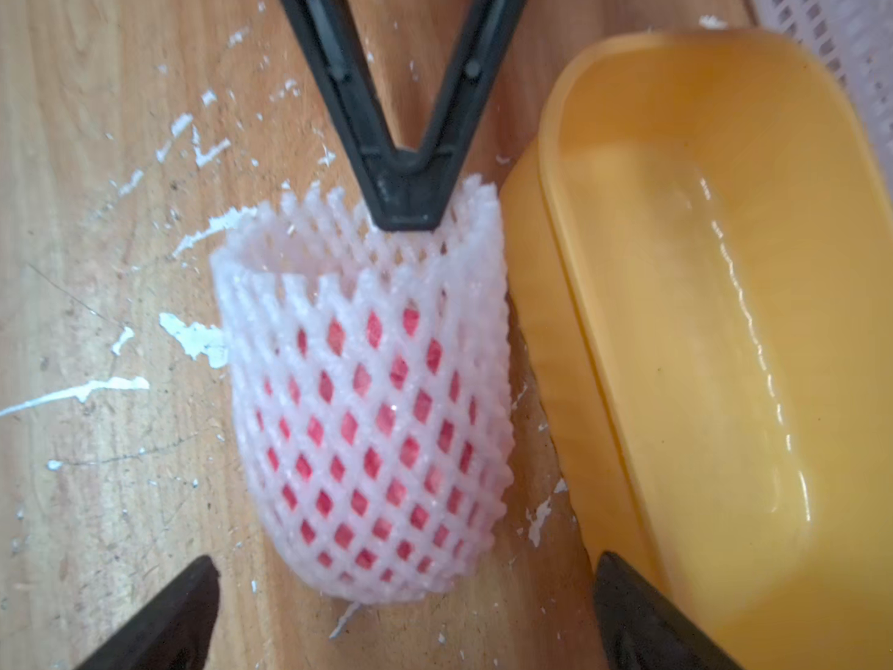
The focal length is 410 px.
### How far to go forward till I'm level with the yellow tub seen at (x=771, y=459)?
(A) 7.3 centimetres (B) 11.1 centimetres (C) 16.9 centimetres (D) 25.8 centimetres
B

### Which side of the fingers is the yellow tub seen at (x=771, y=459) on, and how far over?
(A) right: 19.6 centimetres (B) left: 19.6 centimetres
A

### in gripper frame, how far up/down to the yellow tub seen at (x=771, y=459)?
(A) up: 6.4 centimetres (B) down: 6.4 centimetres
B

